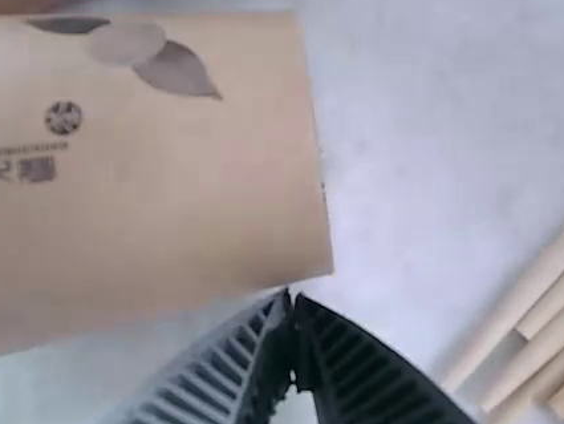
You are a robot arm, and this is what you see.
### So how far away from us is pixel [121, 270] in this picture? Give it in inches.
4.5 in from the camera.

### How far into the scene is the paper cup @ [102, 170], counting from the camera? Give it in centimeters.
Around 11.1 cm.

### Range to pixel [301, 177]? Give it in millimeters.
That's 119 mm.

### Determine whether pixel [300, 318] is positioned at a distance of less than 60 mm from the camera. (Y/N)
N

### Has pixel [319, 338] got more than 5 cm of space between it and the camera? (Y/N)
Y

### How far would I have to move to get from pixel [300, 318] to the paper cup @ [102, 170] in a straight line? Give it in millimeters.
Around 50 mm.

